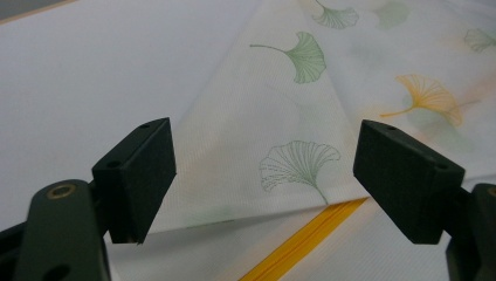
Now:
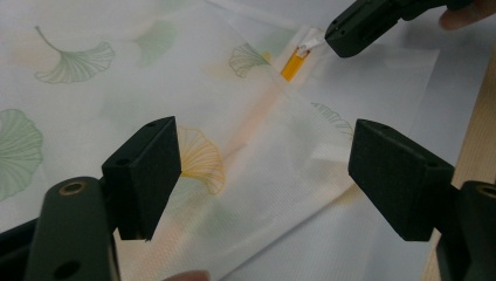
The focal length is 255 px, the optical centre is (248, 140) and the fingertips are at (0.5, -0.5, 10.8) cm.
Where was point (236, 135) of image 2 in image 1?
[471, 92]
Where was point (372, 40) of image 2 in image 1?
out of view
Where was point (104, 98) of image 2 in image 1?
[355, 44]
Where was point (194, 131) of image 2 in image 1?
[432, 81]
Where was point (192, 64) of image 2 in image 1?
[427, 36]
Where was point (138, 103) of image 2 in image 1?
[382, 53]
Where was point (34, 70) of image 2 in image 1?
[311, 13]
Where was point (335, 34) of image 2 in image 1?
out of view
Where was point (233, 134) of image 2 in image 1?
[467, 90]
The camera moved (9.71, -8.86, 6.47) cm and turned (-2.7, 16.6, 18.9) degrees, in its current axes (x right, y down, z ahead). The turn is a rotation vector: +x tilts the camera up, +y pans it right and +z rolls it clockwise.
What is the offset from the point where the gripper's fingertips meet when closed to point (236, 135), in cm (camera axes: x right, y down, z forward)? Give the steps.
Same point in image 1: (471, 92)
Lens distortion: small
Without the rotation = (471, 92) rotated by (2.7, -16.6, -18.9) degrees = (344, 40)
Shift in x = 344 - 236 = 108 px
Pixels from centre = 344 - 248 = 96 px
Depth = (focal length * move right - pixels from centre * move ahead) / shift = (255 * 9.71 - 96 * 6.47) / 108 = (2476.05 - 621.12) / 108 = 1854.93 / 108 = 17.2 cm
Right of the camera = (x - centre x) * depth / focal length = (236 - 248) * 17.2 / 255 = -0.8 cm
Down from the camera = (y - centre y) * depth / focal length = (135 - 140) * 17.2 / 255 = -0.3 cm
Offset = (right, down, depth) - fingertips = (-0.8, -0.3, 17.2) - (0.5, -0.5, 10.8) = (-1.3, 0.2, 6.4) cm
Between the fingers? no
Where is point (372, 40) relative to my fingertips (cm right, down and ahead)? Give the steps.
Same point in image 1: out of view, so can't triangulate
Estimated depth: about 17.0 cm
Right of the camera: about 8.4 cm
Down from the camera: about -6.8 cm
Offset = (right, down, depth) - fingertips = (8.4, -6.8, 17.0) - (0.5, -0.5, 10.8) = (7.9, -6.3, 6.2) cm
Between the fingers? no
